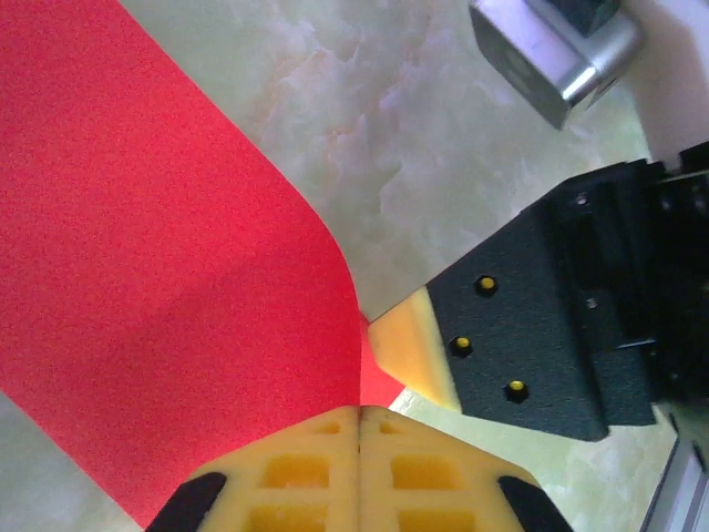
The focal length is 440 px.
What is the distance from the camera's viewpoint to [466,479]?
2.49 inches

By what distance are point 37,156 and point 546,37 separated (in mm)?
148

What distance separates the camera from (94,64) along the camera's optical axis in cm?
14.2

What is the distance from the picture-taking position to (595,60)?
104 mm

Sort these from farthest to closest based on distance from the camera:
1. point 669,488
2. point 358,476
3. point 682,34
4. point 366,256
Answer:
point 669,488 → point 366,256 → point 682,34 → point 358,476

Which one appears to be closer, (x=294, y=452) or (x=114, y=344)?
(x=294, y=452)

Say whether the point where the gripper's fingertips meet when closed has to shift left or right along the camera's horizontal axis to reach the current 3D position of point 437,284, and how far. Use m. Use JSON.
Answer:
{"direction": "right", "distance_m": 0.021}

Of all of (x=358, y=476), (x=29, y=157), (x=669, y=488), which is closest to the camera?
(x=358, y=476)

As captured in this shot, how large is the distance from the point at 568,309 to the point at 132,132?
143 mm

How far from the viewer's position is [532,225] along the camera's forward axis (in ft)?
0.339

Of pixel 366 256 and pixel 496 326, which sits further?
pixel 366 256

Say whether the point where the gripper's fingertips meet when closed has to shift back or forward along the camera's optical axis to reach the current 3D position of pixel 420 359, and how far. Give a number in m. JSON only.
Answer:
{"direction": "forward", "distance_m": 0.026}

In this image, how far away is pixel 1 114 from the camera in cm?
12.9

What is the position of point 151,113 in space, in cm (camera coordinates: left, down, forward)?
(6.9, -5.2, 14.8)

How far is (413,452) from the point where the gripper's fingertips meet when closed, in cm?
2.6

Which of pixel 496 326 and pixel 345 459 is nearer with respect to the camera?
pixel 345 459

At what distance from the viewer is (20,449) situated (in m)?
0.118

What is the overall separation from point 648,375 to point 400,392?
8.7 centimetres

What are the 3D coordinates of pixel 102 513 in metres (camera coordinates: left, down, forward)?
(0.072, 0.071, 0.123)

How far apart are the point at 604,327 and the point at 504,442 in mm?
108

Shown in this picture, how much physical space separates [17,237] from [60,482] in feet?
0.232

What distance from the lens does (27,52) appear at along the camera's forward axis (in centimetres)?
13.4

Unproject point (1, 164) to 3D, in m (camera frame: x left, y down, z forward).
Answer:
(0.104, -0.030, 0.127)

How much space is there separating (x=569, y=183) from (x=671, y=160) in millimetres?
23

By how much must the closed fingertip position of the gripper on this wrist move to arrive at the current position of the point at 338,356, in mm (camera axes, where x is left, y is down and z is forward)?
(7, 4, 67)

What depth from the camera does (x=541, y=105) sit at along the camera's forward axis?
0.136m

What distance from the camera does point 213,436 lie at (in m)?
0.137
